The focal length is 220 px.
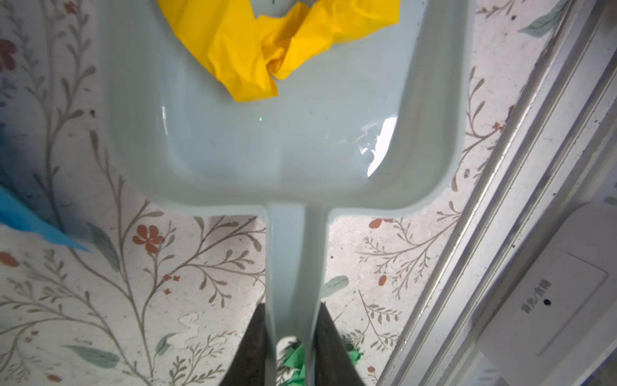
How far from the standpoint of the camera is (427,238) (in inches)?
5.70

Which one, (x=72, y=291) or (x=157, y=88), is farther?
(x=72, y=291)

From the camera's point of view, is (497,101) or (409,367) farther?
(409,367)

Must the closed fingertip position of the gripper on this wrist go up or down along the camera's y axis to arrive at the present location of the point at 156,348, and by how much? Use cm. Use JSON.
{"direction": "down", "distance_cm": 4.5}

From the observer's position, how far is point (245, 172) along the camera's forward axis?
99mm

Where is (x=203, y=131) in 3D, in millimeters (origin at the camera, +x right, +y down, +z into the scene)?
(-37, -25, 94)

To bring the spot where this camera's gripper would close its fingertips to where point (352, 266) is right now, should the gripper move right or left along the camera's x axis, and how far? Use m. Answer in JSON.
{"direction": "right", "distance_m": 0.042}

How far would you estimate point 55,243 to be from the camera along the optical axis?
0.105 meters

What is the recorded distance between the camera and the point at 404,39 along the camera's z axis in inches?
3.76

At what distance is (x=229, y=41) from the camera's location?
0.224 ft

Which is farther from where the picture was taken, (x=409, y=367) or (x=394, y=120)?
(x=409, y=367)

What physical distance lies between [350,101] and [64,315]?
190 millimetres

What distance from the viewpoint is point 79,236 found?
11.0cm

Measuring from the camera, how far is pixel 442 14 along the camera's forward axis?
0.301ft

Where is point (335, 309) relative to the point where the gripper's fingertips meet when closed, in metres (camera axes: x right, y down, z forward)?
(0.033, 0.028, 0.059)

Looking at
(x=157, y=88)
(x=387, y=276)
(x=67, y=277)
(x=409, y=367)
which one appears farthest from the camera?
(x=409, y=367)

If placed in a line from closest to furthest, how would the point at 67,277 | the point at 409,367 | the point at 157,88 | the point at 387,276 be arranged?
the point at 157,88
the point at 67,277
the point at 387,276
the point at 409,367

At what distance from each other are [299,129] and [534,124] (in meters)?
0.144

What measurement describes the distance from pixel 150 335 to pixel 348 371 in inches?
5.31

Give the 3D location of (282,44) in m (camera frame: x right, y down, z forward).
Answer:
(-0.003, -0.050, 0.078)

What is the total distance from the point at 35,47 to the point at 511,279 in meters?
0.306

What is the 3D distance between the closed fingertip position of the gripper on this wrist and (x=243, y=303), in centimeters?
5.6

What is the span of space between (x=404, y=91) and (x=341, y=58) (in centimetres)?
3.3

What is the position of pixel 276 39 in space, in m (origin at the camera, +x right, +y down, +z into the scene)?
(-0.005, -0.052, 0.079)

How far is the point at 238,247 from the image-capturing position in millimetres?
125

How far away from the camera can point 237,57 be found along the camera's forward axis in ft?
0.231

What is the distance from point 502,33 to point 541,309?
0.557 feet
